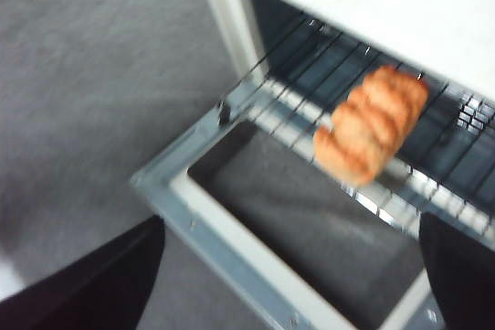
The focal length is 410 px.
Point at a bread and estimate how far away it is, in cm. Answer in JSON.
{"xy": [378, 115], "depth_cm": 31.0}
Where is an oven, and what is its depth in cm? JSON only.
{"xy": [319, 253], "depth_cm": 38.3}
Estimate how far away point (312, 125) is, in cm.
41.1
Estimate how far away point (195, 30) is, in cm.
56.0
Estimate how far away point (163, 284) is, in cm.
38.5
